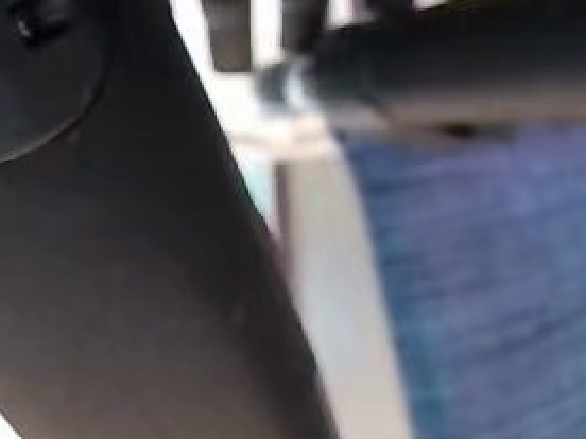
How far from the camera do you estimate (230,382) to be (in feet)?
0.243

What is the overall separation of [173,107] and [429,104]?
10.9 centimetres

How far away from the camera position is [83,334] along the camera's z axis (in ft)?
0.222

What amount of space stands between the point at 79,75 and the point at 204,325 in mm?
30

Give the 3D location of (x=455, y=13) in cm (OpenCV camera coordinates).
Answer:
(3.8, -4.9, 15.1)

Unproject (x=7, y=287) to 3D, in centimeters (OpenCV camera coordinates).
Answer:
(-2.9, 0.7, 6.4)

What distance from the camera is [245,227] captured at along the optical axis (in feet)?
0.233

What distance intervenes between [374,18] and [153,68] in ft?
0.377

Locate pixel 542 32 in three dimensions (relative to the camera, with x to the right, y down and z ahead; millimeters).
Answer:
(53, -40, 137)

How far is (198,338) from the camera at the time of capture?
0.070 meters

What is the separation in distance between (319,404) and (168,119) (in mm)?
45

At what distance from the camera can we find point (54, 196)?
0.060 metres

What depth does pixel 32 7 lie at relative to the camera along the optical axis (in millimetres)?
53

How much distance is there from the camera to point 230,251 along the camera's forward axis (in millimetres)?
69

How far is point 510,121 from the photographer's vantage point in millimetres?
152

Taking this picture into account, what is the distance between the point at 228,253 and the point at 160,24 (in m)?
0.025

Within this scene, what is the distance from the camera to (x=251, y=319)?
0.240 feet
